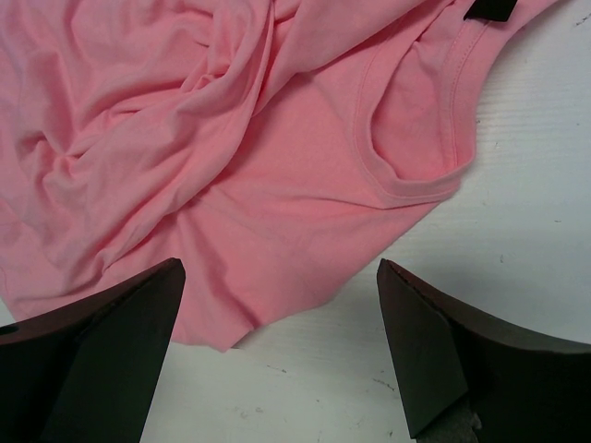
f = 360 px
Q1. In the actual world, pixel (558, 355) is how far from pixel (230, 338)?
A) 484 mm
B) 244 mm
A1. B)

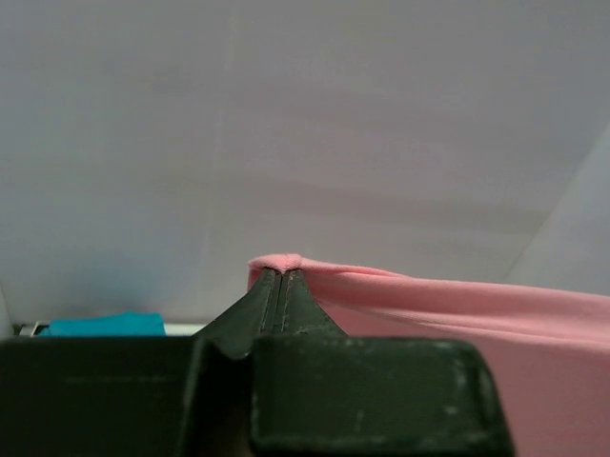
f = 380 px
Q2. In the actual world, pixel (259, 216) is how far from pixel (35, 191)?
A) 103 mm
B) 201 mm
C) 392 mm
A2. C)

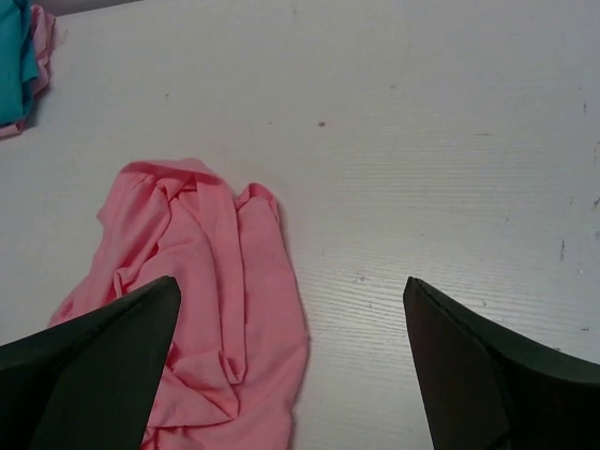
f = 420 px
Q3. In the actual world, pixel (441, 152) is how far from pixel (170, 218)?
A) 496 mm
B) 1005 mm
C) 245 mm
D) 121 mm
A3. C)

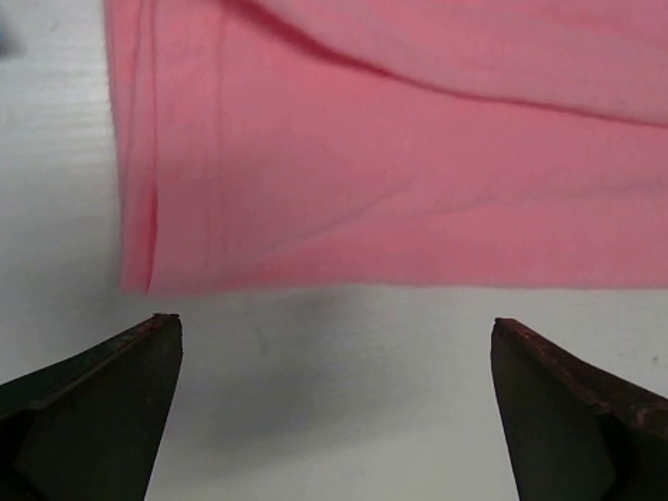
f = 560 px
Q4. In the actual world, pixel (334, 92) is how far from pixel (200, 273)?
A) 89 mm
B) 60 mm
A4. A)

